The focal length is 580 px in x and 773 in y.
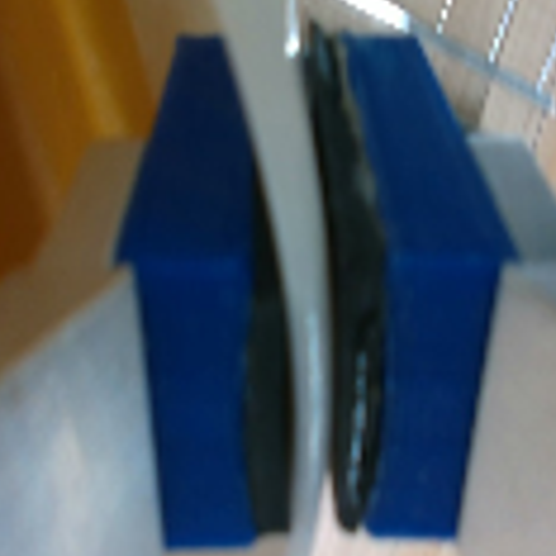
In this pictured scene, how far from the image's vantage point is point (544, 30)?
304mm

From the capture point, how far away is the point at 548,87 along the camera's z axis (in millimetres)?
318

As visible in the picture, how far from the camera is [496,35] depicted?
30.4 centimetres

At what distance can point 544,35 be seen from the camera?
305 millimetres

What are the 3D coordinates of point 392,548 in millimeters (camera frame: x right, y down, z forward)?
(81, 145, 424)

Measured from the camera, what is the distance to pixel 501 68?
312mm

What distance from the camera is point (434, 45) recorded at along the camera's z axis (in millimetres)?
307

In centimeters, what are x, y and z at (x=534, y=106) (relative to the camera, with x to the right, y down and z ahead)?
(13.9, -7.0, 32.2)

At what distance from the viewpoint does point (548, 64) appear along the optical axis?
1.023 ft

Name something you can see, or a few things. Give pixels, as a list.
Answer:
- hot dog bowl [287,206]

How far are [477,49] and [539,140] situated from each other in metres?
0.056

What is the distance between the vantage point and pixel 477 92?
316 mm
